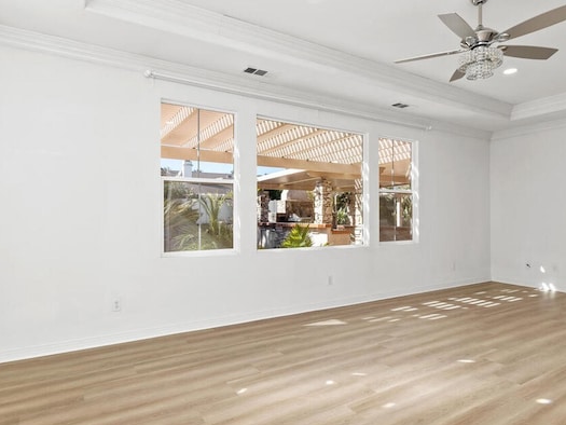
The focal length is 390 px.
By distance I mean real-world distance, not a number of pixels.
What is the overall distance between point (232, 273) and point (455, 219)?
4.19m

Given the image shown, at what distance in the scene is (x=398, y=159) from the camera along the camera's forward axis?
19.8 feet

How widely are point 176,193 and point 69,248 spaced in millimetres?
1143

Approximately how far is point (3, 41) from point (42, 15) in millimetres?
493

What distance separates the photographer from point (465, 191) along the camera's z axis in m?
6.70

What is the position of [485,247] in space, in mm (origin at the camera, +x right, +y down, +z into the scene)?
(3748, 650, 7018)

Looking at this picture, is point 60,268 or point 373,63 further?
point 373,63

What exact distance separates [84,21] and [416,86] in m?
3.70

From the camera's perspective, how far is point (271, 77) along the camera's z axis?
171 inches

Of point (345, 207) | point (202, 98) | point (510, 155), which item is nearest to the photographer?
point (202, 98)

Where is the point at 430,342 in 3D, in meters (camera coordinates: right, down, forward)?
(1.43, 1.26, 3.66)

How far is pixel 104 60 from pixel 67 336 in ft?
8.32

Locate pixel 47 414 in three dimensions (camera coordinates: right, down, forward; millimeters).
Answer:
(-1427, 1231, 2344)

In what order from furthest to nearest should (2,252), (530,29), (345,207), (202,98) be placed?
(345,207) > (202,98) > (2,252) > (530,29)

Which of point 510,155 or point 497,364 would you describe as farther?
point 510,155

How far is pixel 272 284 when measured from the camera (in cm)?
464

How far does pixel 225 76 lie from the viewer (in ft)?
14.0

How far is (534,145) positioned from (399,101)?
9.93 ft

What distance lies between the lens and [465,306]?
506 cm

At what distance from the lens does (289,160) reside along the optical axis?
4972 mm

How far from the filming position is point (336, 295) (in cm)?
516

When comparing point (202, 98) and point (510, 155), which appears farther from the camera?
point (510, 155)

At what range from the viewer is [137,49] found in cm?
366
